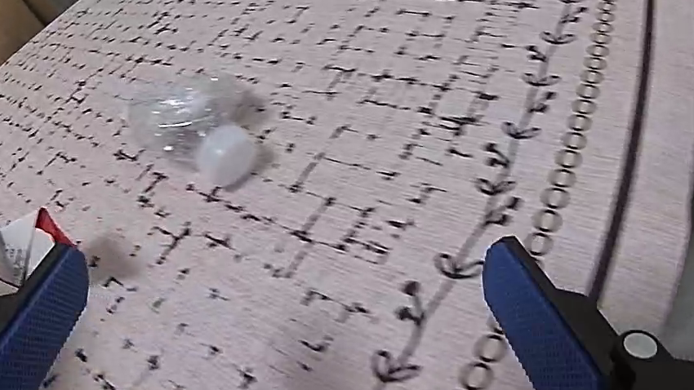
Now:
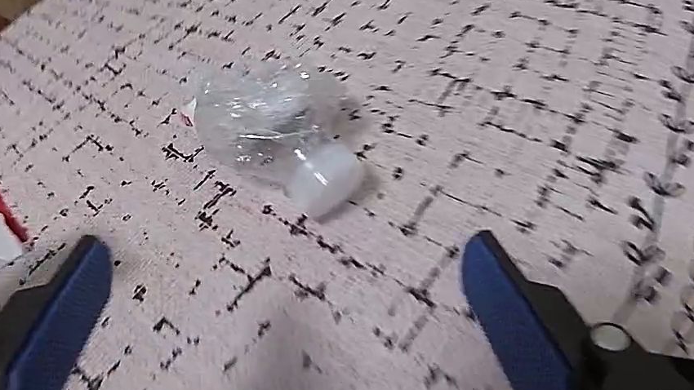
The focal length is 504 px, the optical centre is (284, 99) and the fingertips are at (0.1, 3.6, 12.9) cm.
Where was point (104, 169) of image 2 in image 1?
[70, 176]
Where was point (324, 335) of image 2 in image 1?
[227, 273]
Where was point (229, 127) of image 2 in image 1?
[150, 122]
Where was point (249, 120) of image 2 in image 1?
[166, 114]
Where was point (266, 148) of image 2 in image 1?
[184, 137]
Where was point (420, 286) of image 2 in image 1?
[302, 229]
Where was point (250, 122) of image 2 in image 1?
[166, 116]
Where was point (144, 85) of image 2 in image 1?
[101, 108]
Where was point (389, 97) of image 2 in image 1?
[288, 91]
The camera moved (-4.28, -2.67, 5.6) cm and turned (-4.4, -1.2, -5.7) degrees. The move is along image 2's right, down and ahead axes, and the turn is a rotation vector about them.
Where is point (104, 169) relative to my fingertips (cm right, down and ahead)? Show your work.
Same point in image 1: (70, 176)
Lens distortion: noticeable, but triangulation still works here
Without the rotation = (70, 176) rotated by (4.4, 1.2, 5.7) degrees = (79, 116)
Shift in y = 116 - 169 = -53 px
Pixels from centre = 116 - 99 = 17 px
Depth = (focal length · move down - pixels from centre · move ahead) / shift = (504 · (-2.67) - 17 · 5.6) / (-53) = (-1345.68 - 95.2) / (-53) = -1440.88 / (-53) = 27.2 cm
Right of the camera ≈ -10.2 cm
Down from the camera ≈ 4.0 cm
From the fingertips = (right, down, depth) - fingertips = (-10.2, 4.0, 27.2) - (0.1, 3.6, 12.9) = (-10.3, 0.4, 14.3) cm
If I closed now, would that point be between the fingertips? no
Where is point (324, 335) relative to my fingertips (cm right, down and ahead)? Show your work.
Same point in image 1: (227, 273)
Lens distortion: too large to triangulate
Estimated depth ≈ 16.9 cm
Right of the camera ≈ 1.5 cm
Down from the camera ≈ 8.6 cm
From the fingertips = (right, down, depth) - fingertips = (1.5, 8.6, 16.9) - (0.1, 3.6, 12.9) = (1.4, 5.0, 4.0) cm
If I closed now, would that point be between the fingertips? no
